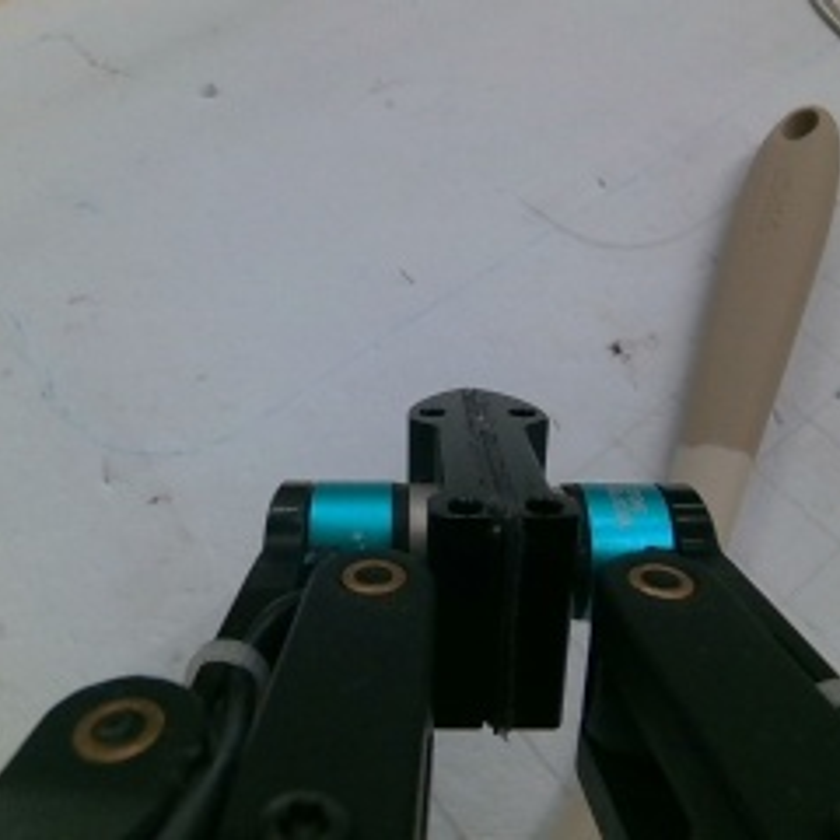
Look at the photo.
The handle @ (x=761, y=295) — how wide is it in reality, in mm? Approximately 22 millimeters
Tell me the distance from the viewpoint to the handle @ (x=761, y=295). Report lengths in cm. Approximately 18.4 centimeters
